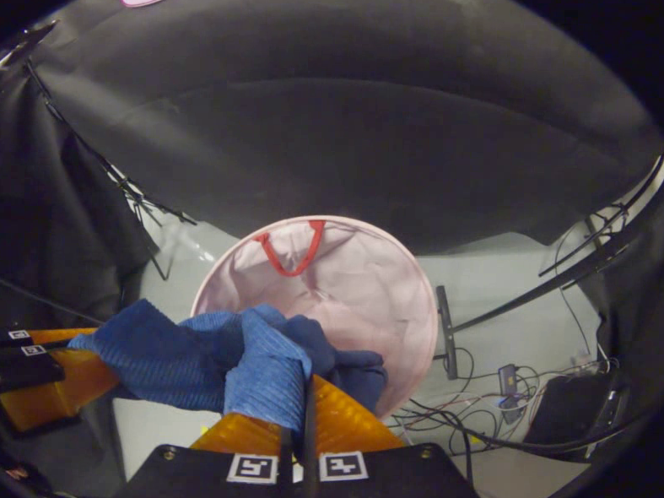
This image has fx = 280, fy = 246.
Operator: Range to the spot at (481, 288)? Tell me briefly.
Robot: Approximately 83.1 centimeters.
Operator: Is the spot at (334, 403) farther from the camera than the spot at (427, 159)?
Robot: No.
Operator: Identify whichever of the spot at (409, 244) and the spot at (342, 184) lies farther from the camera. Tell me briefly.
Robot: The spot at (409, 244).
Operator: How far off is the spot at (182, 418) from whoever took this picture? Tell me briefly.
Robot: Maybe 65.9 centimeters.
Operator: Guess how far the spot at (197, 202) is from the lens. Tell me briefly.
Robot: 71.5 centimeters, roughly.
